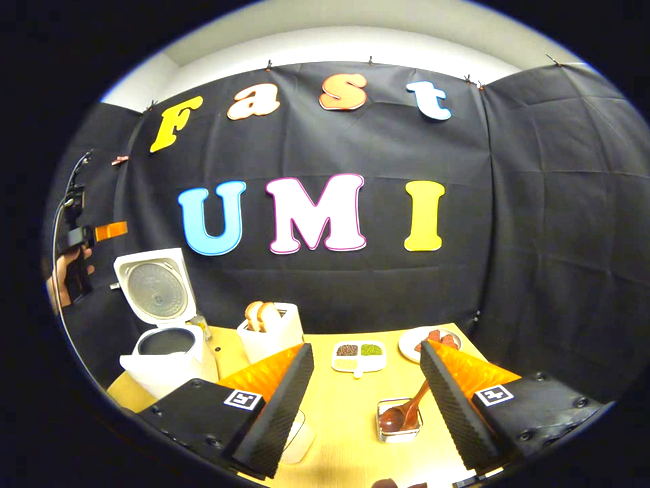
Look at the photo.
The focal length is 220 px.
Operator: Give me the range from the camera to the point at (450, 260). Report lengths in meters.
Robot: 0.772
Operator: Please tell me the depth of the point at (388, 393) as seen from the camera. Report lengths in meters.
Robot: 0.383
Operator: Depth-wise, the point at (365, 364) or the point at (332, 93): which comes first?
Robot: point at (365, 364)
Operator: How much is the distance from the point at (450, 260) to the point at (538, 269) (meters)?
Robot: 0.389
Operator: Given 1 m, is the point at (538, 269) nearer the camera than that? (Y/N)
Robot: Y
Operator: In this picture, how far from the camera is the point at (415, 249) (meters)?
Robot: 0.769
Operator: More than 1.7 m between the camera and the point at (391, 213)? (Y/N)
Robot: N
